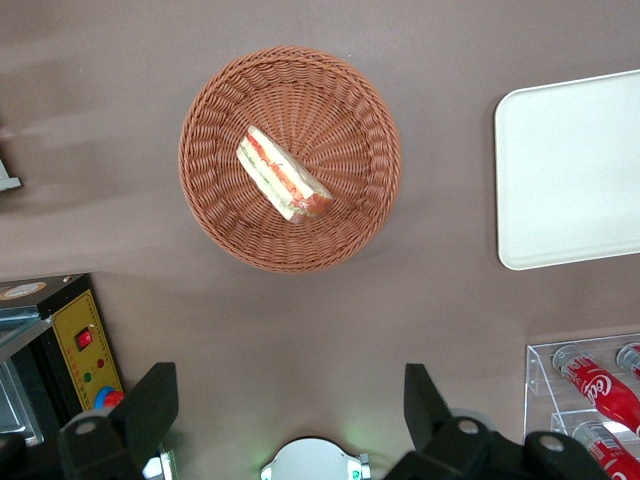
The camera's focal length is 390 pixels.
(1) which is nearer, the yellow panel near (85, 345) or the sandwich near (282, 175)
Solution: the sandwich
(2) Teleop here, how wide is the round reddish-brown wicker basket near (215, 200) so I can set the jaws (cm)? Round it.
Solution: 29 cm
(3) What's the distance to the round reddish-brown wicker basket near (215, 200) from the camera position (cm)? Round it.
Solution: 55 cm
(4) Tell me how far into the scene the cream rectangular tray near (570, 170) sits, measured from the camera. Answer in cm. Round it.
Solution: 56 cm
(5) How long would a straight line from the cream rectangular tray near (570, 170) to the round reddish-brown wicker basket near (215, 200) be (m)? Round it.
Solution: 0.52 m
